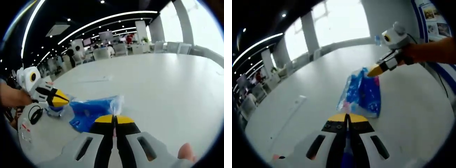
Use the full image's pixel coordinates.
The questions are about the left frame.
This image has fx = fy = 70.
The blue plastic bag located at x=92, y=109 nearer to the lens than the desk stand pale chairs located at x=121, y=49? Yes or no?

yes

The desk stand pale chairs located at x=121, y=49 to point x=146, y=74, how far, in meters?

2.711 meters

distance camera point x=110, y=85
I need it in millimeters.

300 millimeters

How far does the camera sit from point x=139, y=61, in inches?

20.8 inches

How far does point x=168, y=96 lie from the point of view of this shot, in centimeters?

16.9 centimeters

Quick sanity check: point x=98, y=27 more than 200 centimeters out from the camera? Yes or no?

yes

